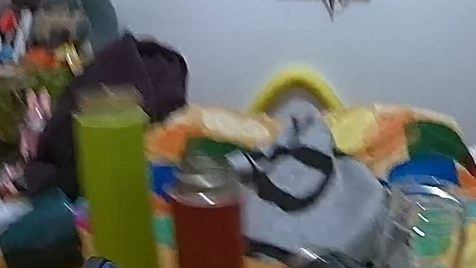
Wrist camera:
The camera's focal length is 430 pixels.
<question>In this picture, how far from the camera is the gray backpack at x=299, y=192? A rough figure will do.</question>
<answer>25 inches</answer>
